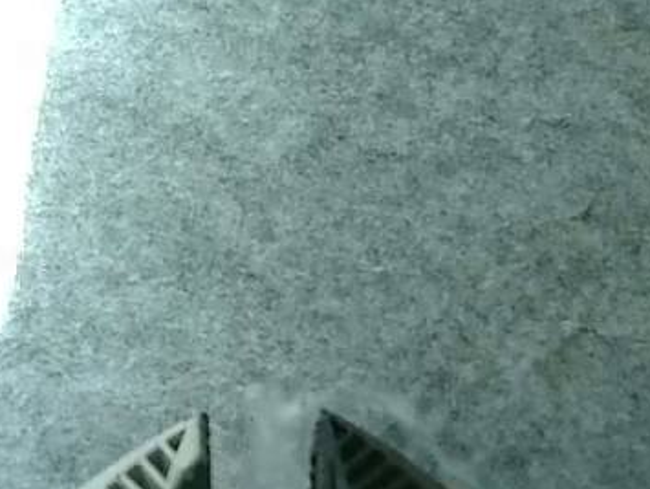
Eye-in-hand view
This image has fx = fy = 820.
Distance (point (372, 303), point (511, 24)) (cm) = 9.0
point (37, 46) → point (88, 83) length (cm) = 1.9
depth offset point (37, 46) relative to point (30, 306) (cm) = 3.1
